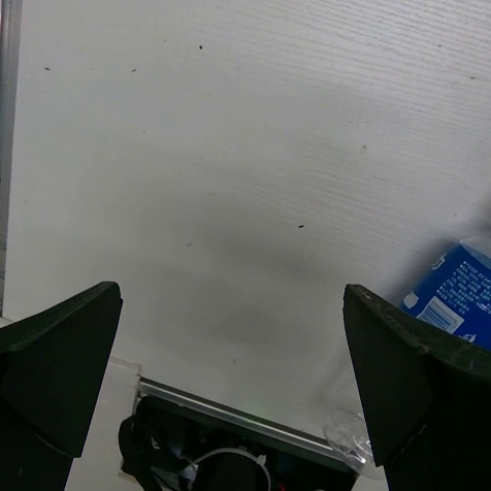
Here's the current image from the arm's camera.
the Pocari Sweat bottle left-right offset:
Right by 14 cm.
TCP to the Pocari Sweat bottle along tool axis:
4 cm.
